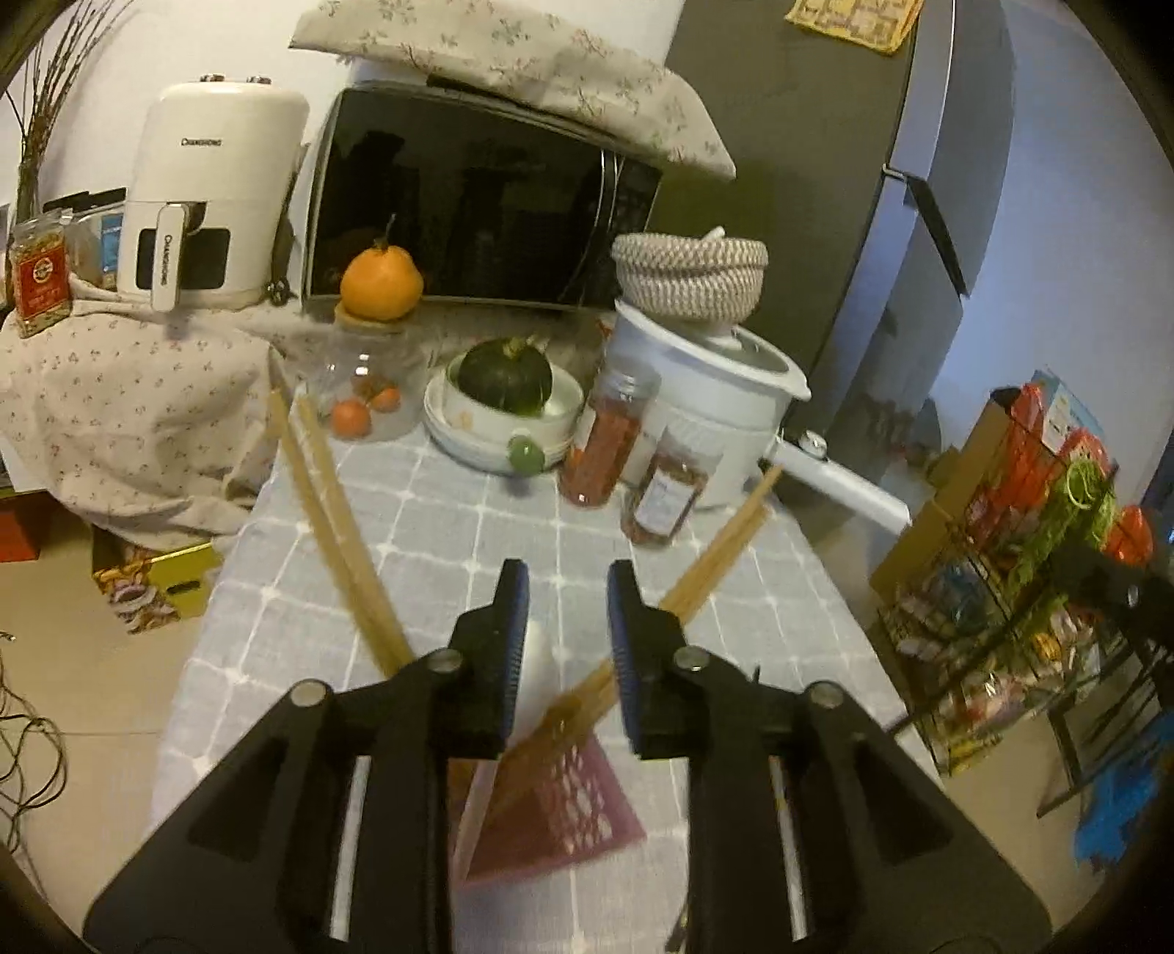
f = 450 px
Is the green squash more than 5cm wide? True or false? true
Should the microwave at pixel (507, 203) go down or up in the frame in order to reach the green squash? down
